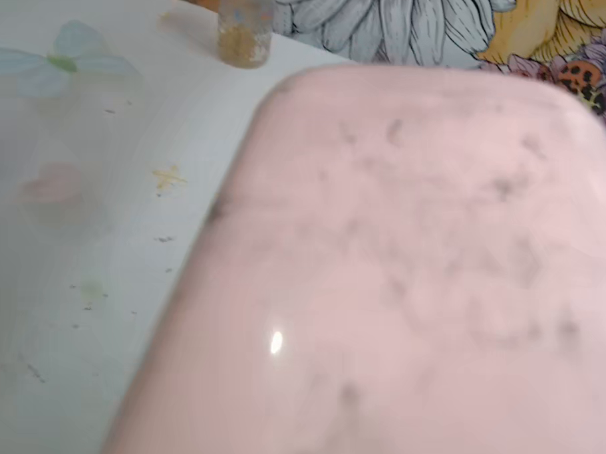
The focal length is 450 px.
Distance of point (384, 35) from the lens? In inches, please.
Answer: Roughly 21.7 in from the viewpoint.
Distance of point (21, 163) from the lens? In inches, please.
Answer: Roughly 13.8 in from the viewpoint.
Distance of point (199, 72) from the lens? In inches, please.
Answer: Roughly 17.9 in from the viewpoint.
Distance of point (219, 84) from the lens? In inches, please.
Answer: Roughly 17.6 in from the viewpoint.
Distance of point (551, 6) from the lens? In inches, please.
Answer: Roughly 18.2 in from the viewpoint.
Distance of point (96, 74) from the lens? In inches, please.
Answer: Roughly 16.9 in from the viewpoint.
